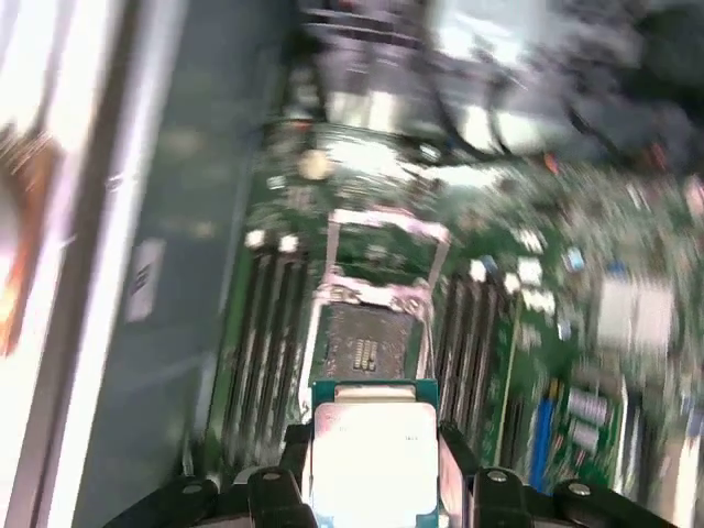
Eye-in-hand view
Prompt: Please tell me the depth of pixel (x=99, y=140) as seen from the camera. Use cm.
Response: approx. 13.1 cm

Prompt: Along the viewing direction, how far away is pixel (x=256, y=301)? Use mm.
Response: approx. 274 mm

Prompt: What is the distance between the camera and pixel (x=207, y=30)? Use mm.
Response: approx. 175 mm

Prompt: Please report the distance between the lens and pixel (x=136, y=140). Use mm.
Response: approx. 131 mm

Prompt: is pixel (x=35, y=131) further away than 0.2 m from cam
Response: yep

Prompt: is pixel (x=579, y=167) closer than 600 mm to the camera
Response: yep

